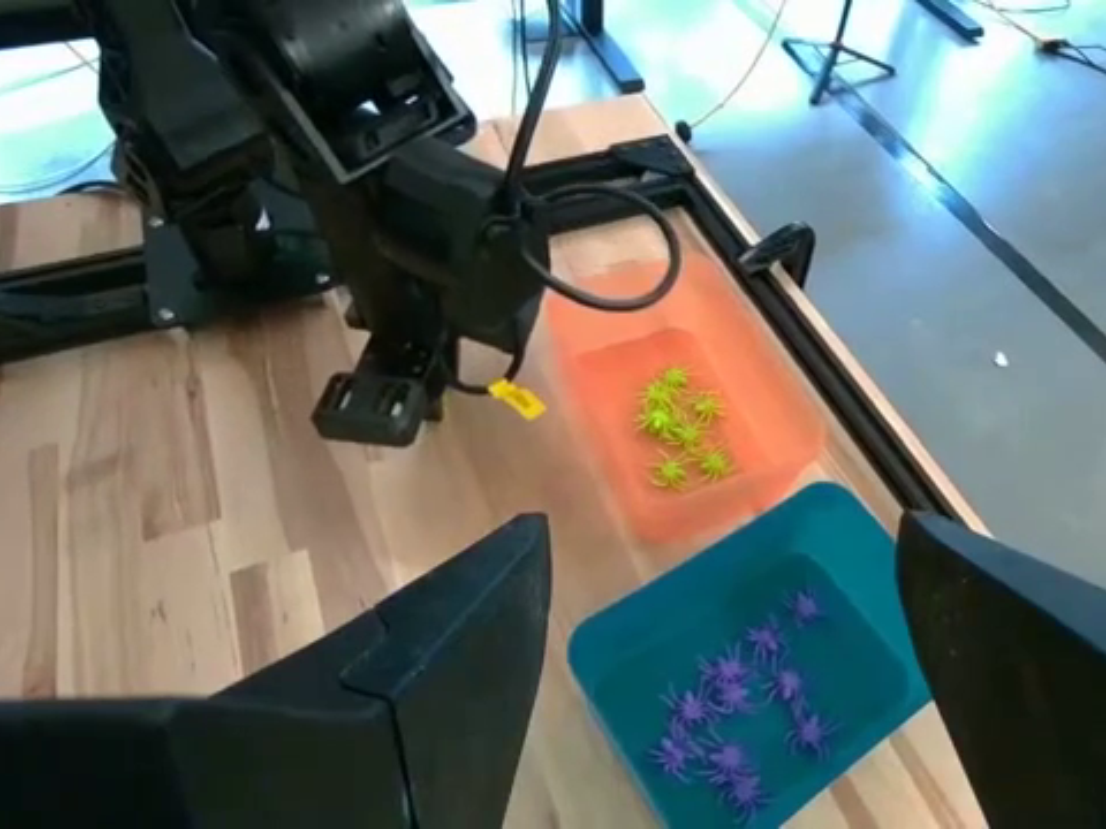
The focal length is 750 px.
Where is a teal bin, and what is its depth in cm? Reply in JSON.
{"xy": [816, 549], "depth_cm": 46.5}
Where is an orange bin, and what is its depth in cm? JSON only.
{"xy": [703, 335], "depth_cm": 58.2}
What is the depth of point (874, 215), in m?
2.11
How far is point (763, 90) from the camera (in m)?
2.47
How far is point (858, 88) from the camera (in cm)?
253.4
